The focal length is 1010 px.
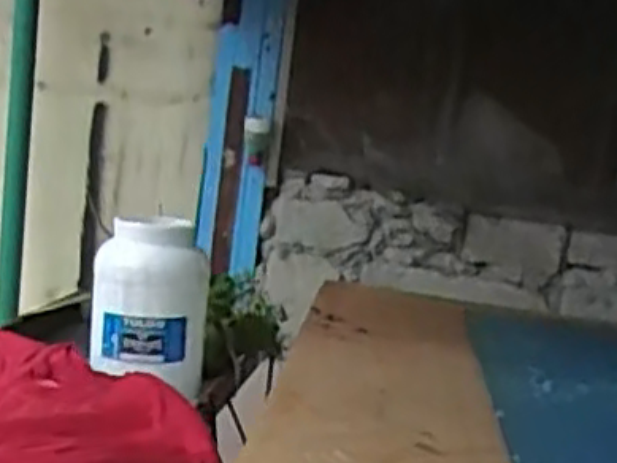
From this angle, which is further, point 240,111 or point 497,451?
point 240,111

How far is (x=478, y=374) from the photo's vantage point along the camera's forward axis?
1.321 meters

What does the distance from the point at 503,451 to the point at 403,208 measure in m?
0.941

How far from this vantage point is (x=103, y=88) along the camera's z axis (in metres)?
2.048

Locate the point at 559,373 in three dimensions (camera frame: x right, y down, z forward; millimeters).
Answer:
(336, 191, 1372)

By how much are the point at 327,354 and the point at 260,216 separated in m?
0.758

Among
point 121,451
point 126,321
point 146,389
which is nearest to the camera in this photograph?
point 121,451

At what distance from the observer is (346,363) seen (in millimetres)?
1297

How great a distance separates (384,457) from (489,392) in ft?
0.949

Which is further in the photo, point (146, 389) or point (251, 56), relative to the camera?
point (251, 56)

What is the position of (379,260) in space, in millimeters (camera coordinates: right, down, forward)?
(138, 57, 1974)

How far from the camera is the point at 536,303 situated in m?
1.971

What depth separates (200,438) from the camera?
3.330 feet

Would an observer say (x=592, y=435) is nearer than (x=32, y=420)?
No

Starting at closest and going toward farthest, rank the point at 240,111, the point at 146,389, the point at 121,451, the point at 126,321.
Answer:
the point at 121,451, the point at 146,389, the point at 126,321, the point at 240,111

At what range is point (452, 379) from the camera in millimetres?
1296

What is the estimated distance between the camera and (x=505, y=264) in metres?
1.978

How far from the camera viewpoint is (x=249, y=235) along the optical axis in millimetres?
2110

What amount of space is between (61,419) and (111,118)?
1160mm

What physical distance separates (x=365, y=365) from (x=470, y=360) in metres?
0.182

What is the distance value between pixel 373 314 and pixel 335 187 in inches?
18.77

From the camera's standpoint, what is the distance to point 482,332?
1.576 m

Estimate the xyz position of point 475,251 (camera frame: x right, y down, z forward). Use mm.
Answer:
(321, 39, 1972)
